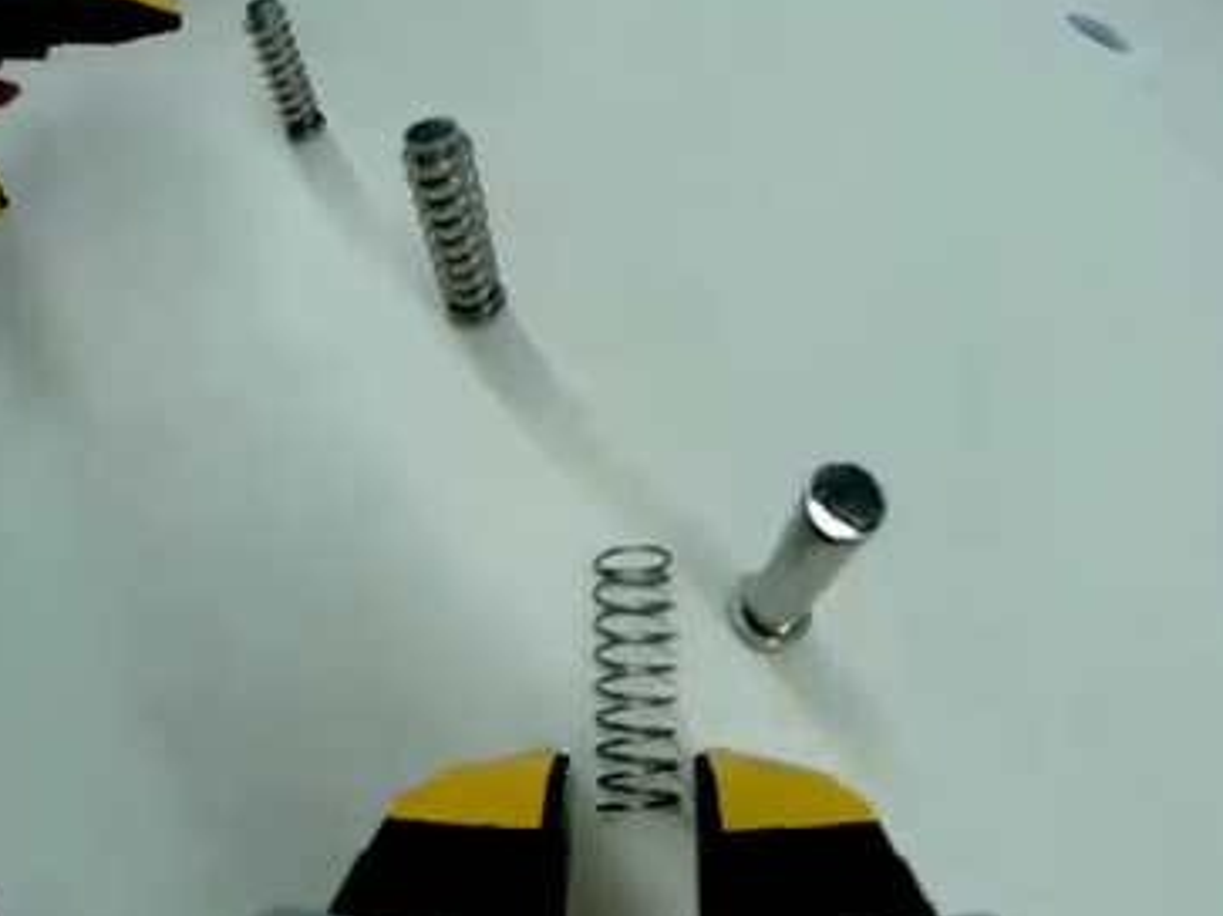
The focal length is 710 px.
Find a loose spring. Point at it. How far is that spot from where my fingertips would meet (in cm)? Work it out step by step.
Where the fingertips would meet: at (656, 746), depth ≈ 12.5 cm
Loose spring: at (631, 675), depth ≈ 13.3 cm
Forward = object depth − fingertip depth = 13.3 − 12.5 = 0.8 cm
Right of the fingertips ≈ -0.5 cm
Down from the fingertips ≈ -1.2 cm
Straight-line distance = √(forward² + right² + down²) = √(0.8² + (-0.5)² + (-1.2)²) = 1.5 cm
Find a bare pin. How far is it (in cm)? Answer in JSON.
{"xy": [800, 557], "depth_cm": 9.8}
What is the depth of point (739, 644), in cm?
13.6
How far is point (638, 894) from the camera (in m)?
0.111
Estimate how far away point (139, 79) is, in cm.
26.7
